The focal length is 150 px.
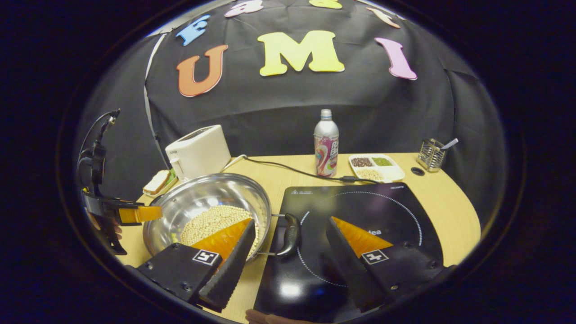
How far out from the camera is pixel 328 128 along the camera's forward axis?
0.33 m

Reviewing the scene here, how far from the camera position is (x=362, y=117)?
539mm

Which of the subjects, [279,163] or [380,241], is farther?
[279,163]

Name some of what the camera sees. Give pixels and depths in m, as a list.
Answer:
- black induction cooktop [360, 216]: 0.200 m

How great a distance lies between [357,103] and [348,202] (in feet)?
1.64

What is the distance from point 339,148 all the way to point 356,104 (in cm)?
24.2

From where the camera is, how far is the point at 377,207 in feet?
0.68

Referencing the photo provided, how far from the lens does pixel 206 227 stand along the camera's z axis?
23.6cm

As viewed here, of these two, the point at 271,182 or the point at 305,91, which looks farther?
the point at 305,91

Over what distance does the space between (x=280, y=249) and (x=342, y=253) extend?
0.10 meters

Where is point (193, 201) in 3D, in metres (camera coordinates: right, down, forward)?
(-0.234, 0.100, 0.285)

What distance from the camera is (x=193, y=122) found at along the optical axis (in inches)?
22.38

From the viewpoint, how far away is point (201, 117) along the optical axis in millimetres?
564

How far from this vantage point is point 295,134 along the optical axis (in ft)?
2.01

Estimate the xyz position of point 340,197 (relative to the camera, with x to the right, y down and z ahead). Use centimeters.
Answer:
(9.4, 6.6, 24.8)

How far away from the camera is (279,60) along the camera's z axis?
1.507 feet

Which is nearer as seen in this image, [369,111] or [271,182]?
[271,182]

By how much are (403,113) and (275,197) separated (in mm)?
692
